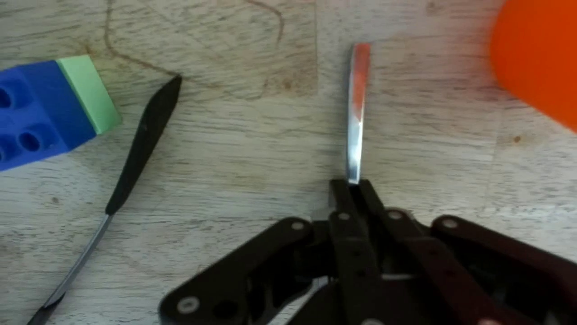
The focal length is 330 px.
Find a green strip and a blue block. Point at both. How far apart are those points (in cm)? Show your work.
Green strip: pixel (77, 67), depth: about 13.5 cm
Blue block: pixel (45, 122), depth: about 11.5 cm
Gap across the image: about 2.5 cm
Depth gap = 13.5 - 11.5 = 2.0 cm
Distance = sqrt(gap across the image^2 + depth gap^2) = sqrt(2.5^2 + 2.0^2) = 3.2 cm
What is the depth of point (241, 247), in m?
0.108
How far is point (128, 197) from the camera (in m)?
0.171
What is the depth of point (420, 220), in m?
0.175
